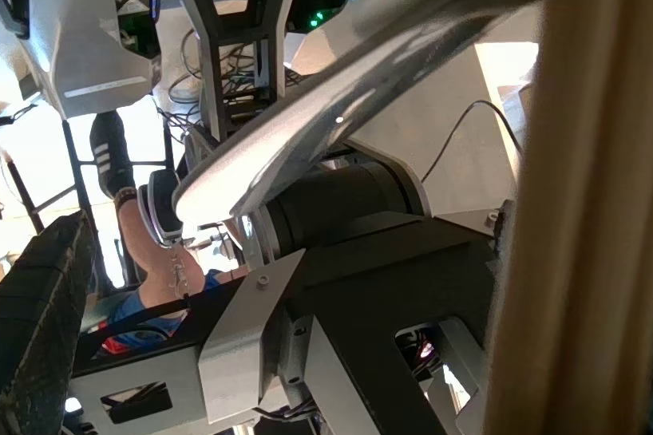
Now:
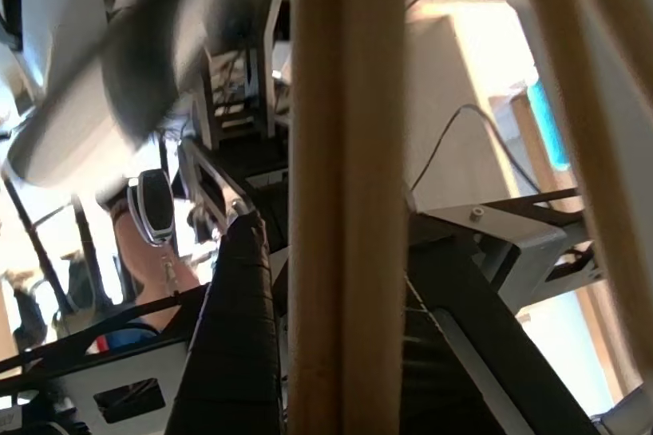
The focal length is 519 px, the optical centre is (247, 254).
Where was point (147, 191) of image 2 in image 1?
[157, 193]
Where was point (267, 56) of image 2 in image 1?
[279, 46]
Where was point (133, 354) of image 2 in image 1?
[143, 358]
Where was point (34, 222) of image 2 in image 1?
[37, 205]
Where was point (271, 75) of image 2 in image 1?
[282, 65]
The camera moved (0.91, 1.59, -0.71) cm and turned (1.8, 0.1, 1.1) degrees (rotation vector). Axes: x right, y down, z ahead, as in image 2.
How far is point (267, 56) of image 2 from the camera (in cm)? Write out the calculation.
Match in image 1: (279, 46)
Lens distortion: small
Corrected for the turn = (279, 46) rotated by (-1.8, -0.1, -1.1) degrees = (274, 64)
Parallax in y = 64 - 56 = 8 px, too small to triangulate
Depth ~ 73.2 cm
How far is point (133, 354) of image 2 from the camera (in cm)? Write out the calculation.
Match in image 1: (143, 358)
Lens distortion: small
Corrected for the turn = (143, 358) rotated by (-1.8, -0.1, -1.1) degrees = (144, 377)
Parallax in y = 377 - 354 = 23 px
Pixels from centre = 377 - 254 = 123 px
Depth = (focal length * move down - pixels from centre * move ahead) / parallax = (519 * 1.59 - 123 * (-0.71)) / 23 = (825.21 - (-87.33)) / 23 = 912.54 / 23 = 39.7 cm
